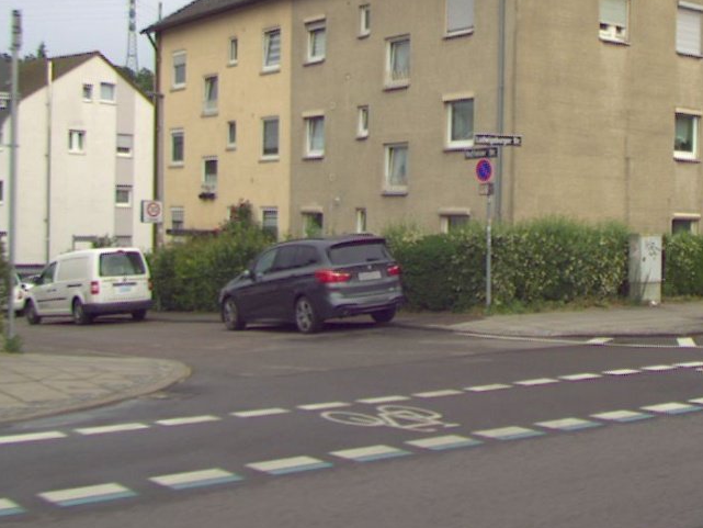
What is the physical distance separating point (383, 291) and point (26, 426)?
10348 mm

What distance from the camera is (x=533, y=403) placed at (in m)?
10.1

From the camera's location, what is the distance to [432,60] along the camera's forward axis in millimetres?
27216

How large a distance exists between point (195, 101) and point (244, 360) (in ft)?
82.4

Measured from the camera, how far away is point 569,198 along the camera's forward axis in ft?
84.9

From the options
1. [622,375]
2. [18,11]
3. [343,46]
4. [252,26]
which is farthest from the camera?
[252,26]

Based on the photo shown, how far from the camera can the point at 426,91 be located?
90.2 feet

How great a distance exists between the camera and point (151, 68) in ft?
133

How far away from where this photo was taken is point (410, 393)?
1069 cm

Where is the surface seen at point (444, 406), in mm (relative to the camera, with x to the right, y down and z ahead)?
(844, 1234, 9802)

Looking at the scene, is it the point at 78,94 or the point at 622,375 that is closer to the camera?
the point at 622,375

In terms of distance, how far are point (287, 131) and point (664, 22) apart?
38.1 feet

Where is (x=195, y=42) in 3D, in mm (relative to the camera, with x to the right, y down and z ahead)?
(-5359, -7405, 38008)

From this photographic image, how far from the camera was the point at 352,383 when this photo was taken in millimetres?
11611

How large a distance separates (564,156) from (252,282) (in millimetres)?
9121

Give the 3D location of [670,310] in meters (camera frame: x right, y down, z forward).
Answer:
(6.12, 0.84, 20.56)

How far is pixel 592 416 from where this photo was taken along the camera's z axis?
9.24 m

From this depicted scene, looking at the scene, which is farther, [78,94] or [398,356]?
[78,94]

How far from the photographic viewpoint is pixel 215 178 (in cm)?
3695

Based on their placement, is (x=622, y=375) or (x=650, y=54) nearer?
(x=622, y=375)

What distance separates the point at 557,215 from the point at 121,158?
42.8m

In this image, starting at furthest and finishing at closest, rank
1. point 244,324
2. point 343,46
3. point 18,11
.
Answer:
point 343,46, point 244,324, point 18,11

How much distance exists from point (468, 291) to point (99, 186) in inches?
1675
